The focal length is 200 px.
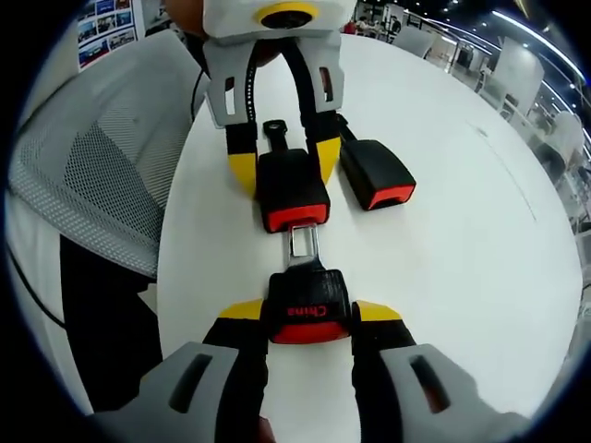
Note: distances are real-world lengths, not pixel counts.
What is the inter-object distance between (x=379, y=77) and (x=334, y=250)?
48.7 centimetres

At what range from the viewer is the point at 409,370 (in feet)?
0.141

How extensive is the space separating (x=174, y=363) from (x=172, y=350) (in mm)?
94

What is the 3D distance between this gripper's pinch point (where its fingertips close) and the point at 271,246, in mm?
56

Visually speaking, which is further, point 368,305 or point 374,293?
point 374,293

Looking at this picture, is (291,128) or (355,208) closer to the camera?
(355,208)

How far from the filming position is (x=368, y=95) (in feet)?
1.017

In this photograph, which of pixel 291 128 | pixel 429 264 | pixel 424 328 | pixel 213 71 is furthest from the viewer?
pixel 291 128

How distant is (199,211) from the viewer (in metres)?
0.167

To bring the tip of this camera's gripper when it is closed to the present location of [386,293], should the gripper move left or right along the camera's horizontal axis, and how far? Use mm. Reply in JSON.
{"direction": "right", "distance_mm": 62}

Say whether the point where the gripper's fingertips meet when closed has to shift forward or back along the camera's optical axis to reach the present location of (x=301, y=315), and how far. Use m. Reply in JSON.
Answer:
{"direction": "back", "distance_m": 0.023}

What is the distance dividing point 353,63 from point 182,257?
64.4 cm

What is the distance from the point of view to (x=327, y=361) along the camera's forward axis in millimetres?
108

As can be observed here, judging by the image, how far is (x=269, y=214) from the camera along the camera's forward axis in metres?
0.138

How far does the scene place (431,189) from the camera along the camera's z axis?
192mm

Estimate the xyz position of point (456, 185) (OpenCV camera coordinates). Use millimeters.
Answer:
(211, -46, 200)

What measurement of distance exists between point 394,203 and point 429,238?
0.050m

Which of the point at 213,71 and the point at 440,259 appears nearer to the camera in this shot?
the point at 213,71

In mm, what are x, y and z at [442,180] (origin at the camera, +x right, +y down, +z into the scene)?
(186, -52, 203)

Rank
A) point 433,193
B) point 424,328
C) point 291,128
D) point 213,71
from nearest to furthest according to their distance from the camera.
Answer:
point 213,71, point 424,328, point 433,193, point 291,128

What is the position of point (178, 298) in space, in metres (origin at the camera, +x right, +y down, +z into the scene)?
(-0.096, 0.062, 0.124)

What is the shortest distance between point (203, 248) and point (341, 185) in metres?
0.139

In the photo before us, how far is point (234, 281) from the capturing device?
0.445ft

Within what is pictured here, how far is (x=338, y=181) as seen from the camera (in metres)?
0.189

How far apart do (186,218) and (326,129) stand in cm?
14.6

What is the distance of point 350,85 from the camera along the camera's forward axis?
1.092 feet

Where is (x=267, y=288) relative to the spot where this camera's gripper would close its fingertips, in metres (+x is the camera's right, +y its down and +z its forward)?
(-0.028, -0.012, 0.009)
